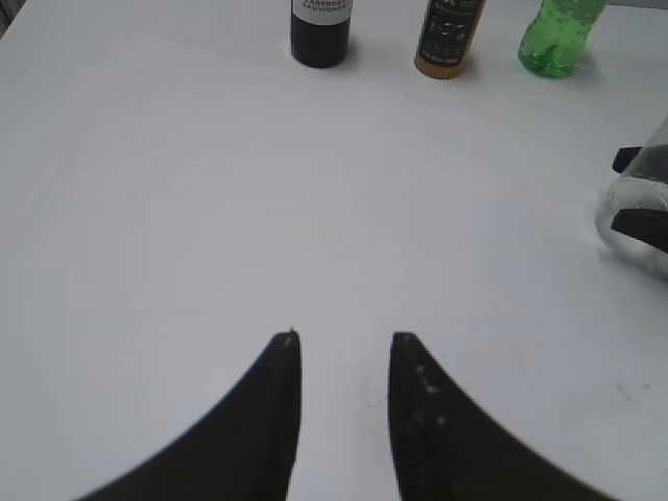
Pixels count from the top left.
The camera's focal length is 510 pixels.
In this image, the depth of the cup at column 637, row 223 is roughly 37.2 cm.
The camera is separated from the point at column 272, row 278 by 38.9 cm.
The camera sees the point at column 143, row 173 at a depth of 44.8 cm.
Seen from the camera, the point at column 577, row 416 lies at a depth of 33.5 cm.
When the point at column 91, row 468 and the point at column 392, row 114 are compared by distance to the camera, the closer is the point at column 91, row 468.
The point at column 213, row 66 is at a depth of 54.1 cm.
